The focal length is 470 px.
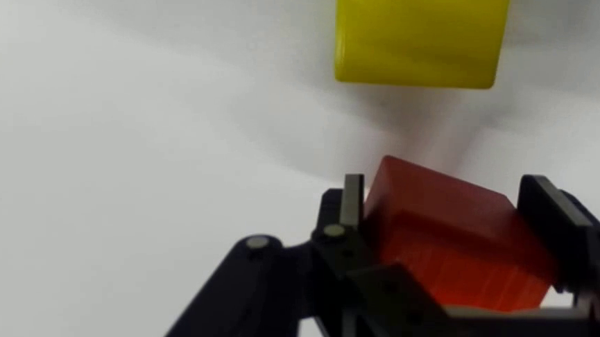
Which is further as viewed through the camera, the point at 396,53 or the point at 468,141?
the point at 468,141

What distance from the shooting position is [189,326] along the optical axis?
93mm

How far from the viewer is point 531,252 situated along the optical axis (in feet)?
0.43

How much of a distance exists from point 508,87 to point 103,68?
6.73 inches

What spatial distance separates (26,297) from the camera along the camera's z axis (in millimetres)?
285

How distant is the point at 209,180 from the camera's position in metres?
0.23

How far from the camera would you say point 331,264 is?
108 mm

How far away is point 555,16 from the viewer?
0.563ft

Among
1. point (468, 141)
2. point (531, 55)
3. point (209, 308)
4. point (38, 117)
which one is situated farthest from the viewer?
point (38, 117)

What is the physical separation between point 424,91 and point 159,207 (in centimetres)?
14.0

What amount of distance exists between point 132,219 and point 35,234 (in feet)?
0.18

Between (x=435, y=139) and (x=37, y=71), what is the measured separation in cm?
17.5

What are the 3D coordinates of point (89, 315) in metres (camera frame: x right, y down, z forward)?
(-0.117, 0.082, 0.286)

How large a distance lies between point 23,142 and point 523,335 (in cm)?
23.0

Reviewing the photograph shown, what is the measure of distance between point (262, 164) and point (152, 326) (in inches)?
5.01

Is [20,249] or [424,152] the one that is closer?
[424,152]

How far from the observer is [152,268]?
0.26 meters

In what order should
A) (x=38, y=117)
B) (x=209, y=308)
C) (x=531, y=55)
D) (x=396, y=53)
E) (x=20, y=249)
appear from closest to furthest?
(x=209, y=308) < (x=396, y=53) < (x=531, y=55) < (x=38, y=117) < (x=20, y=249)

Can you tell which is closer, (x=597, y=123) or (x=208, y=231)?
(x=597, y=123)

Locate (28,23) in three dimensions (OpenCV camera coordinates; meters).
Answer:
(-0.111, -0.060, 0.206)

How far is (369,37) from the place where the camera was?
0.453ft

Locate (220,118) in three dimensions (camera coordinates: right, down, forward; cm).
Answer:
(-3.4, -2.2, 21.4)

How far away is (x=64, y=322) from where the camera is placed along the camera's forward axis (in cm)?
29.1
